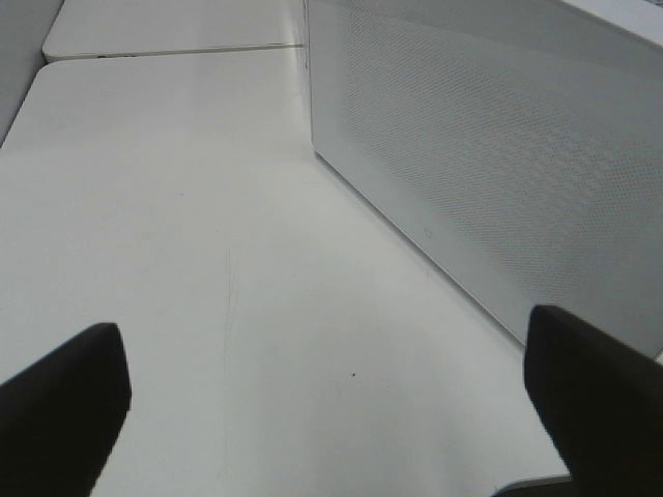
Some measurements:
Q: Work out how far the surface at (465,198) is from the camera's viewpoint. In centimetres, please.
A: I'd say 36.8 centimetres.
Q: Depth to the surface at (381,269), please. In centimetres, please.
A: Maybe 44.9 centimetres.
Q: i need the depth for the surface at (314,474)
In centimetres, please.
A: Estimated at 34.0 centimetres.
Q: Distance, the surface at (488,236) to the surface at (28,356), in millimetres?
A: roughly 358 millimetres
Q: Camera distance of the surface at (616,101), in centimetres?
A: Roughly 24.3 centimetres.
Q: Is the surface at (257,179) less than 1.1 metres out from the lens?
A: yes
